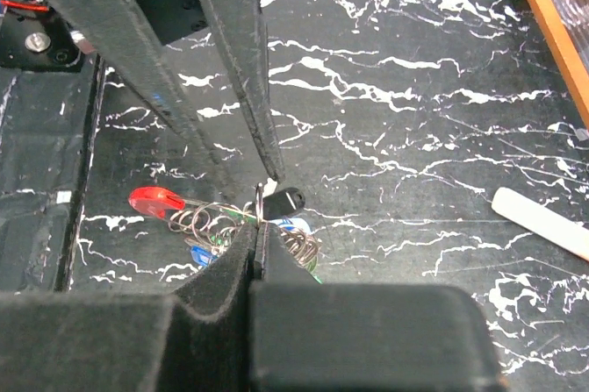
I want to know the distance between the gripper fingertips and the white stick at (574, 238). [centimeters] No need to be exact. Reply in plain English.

Distance is 29 centimeters.

